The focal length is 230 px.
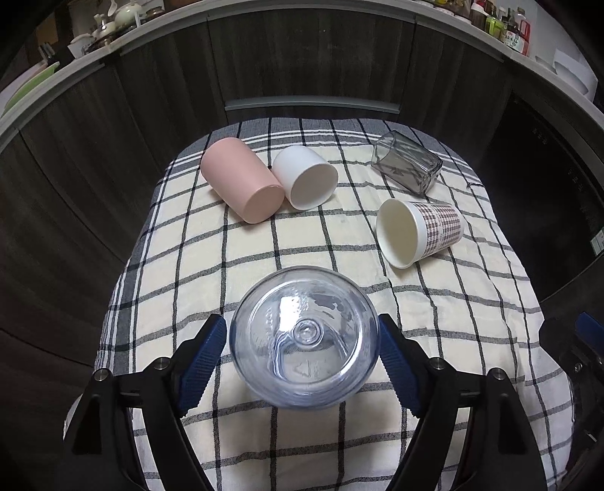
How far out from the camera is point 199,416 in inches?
6.40

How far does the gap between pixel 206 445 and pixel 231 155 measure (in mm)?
312

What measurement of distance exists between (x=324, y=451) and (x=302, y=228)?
0.241 metres

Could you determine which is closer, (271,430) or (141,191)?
(271,430)

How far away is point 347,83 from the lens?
1.841 feet

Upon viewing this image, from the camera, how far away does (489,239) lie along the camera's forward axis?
26.1 cm

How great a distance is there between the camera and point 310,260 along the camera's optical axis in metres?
0.253

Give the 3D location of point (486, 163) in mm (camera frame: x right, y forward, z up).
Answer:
(743, 638, 367)

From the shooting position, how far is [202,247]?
0.862ft

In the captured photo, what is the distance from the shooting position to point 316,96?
2.010ft

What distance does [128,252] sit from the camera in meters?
0.715

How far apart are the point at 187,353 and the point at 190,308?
6.45 inches

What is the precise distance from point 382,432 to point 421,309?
13.2 centimetres

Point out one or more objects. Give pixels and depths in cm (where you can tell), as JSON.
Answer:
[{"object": "checked cloth", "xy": [320, 242], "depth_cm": 26.6}, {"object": "pink cup", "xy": [242, 179], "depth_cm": 24.1}, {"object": "clear plastic cup", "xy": [305, 338]}, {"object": "houndstooth paper cup", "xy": [418, 232], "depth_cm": 19.3}, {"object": "smoky glass tumbler", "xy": [407, 162]}, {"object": "white cup", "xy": [305, 178], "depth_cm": 24.7}]

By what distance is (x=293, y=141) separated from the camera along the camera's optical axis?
0.378m

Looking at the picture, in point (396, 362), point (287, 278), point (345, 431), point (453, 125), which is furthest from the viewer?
point (453, 125)

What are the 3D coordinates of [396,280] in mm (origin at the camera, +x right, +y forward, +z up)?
(106, 237, -27)

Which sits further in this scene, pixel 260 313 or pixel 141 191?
pixel 141 191
